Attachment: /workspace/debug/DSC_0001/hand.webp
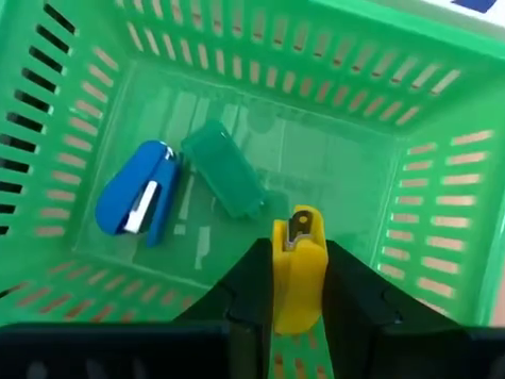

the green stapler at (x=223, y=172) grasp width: 0.7 in.
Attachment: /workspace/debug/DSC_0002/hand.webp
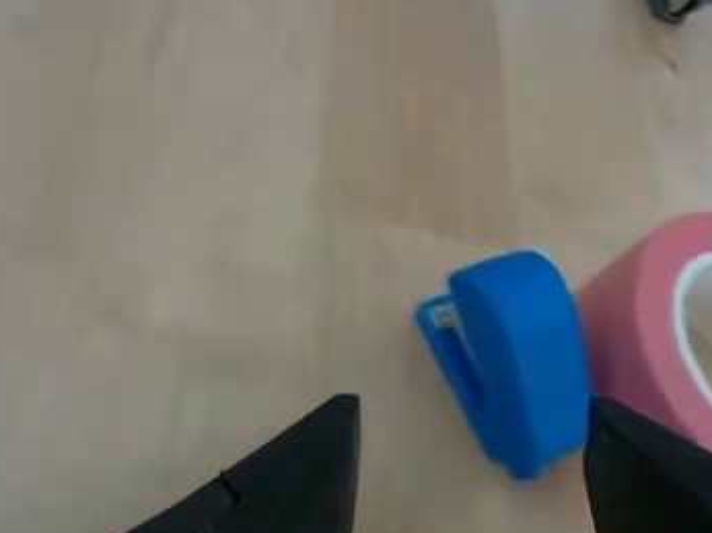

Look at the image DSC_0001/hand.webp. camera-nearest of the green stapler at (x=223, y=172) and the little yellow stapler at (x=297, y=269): The little yellow stapler.
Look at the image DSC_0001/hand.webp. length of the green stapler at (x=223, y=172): 1.5 in.
